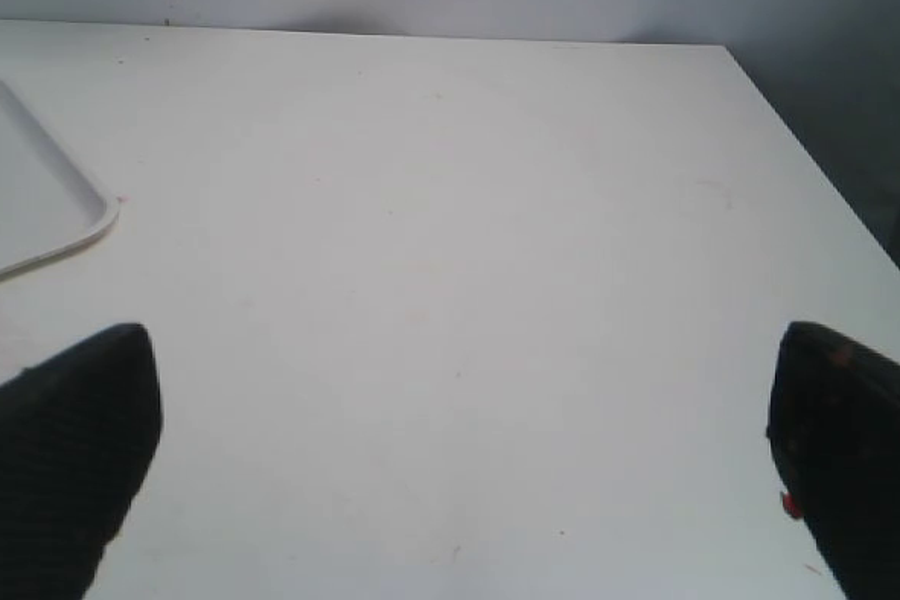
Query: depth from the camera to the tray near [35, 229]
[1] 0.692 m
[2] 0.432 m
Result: [2]
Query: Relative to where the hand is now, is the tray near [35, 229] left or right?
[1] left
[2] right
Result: [1]
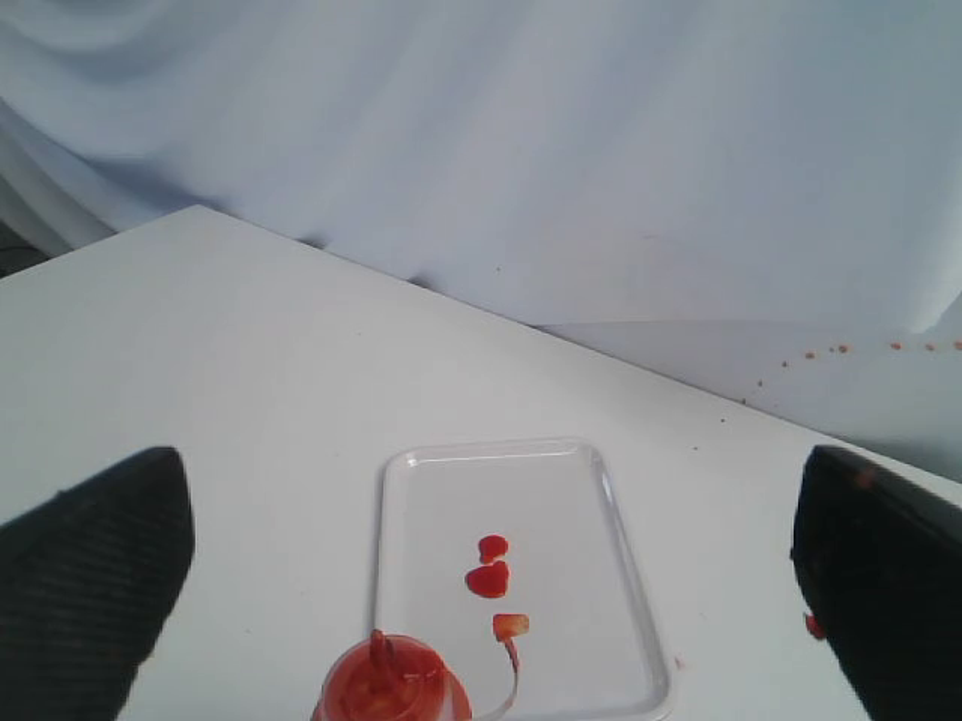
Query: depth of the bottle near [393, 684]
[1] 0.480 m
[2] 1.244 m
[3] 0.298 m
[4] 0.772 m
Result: [3]
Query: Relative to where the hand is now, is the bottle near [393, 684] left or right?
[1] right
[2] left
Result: [2]
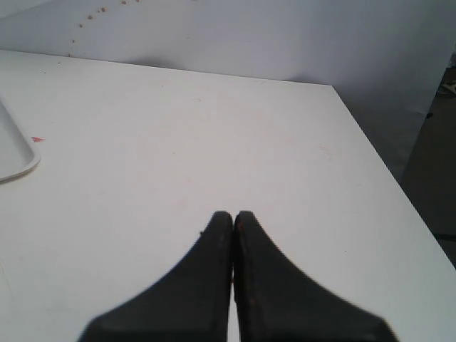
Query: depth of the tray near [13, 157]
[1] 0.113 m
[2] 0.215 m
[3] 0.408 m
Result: [3]
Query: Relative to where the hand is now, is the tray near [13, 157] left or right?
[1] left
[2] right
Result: [1]
